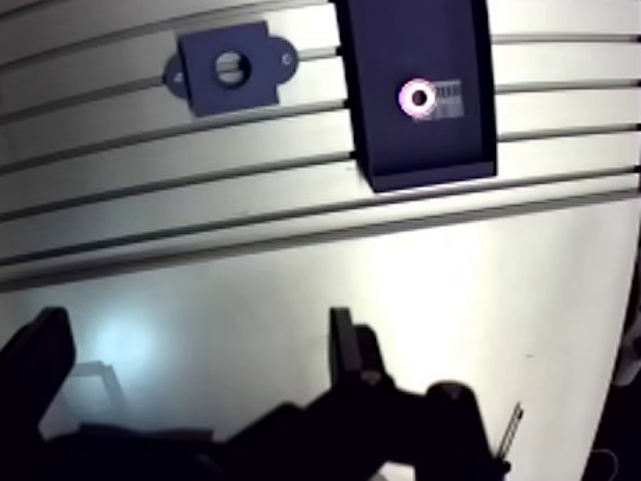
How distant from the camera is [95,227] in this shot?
50.6 centimetres

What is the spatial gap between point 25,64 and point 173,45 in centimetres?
14.9

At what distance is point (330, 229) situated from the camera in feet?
1.753

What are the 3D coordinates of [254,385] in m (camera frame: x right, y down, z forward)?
(-0.074, 0.163, 0.583)

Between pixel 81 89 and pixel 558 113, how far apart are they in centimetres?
47.1

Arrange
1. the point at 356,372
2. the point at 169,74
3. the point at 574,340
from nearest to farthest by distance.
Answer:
1. the point at 356,372
2. the point at 169,74
3. the point at 574,340

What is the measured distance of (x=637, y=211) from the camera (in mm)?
543

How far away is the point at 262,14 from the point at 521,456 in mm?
663

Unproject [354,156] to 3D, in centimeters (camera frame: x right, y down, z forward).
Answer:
(3.3, -8.0, 51.1)

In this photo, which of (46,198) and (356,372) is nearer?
(356,372)

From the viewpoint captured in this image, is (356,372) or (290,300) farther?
(290,300)

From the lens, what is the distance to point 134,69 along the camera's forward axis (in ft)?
1.475

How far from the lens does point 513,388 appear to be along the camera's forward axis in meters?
0.632

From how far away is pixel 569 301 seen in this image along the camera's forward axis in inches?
23.03

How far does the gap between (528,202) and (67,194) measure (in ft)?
1.565

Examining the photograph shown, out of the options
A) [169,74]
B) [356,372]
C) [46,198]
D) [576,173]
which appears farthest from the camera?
[576,173]

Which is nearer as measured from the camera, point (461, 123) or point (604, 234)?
point (461, 123)

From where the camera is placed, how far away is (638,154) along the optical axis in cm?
52.8

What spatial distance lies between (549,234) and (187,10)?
0.432 meters

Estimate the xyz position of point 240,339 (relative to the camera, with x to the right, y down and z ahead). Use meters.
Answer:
(-0.085, 0.106, 0.561)

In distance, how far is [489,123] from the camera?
479 millimetres

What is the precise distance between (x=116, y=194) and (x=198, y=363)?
0.672 feet

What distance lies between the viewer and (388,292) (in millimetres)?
558
